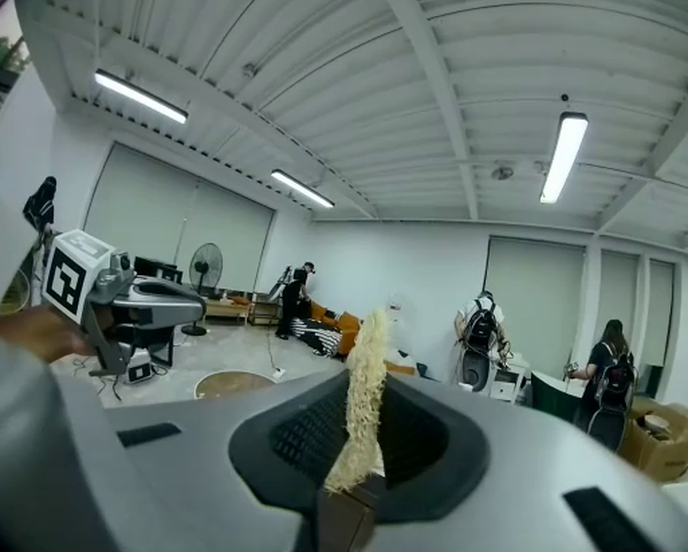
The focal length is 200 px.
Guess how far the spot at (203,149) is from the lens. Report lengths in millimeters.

Roughly 2719 millimeters

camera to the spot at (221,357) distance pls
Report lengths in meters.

Roughly 2.444 meters

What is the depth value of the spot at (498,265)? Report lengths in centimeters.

Roughly 259.4 centimeters

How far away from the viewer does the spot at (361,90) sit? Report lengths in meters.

Roughly 1.311 meters

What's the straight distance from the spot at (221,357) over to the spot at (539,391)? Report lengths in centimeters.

Roughly 404.6 centimeters

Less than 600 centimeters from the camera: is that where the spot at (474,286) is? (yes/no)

Yes

